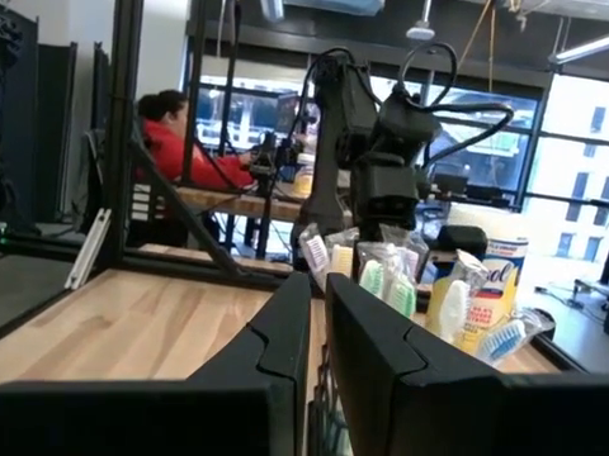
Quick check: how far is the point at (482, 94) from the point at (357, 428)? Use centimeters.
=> 512.1 centimeters
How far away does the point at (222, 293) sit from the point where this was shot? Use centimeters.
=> 69.1 centimeters
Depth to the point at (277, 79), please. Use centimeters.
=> 450.0 centimeters
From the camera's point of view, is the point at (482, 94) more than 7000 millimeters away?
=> no
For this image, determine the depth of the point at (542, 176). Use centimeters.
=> 475.1 centimeters
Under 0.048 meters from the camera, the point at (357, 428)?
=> no
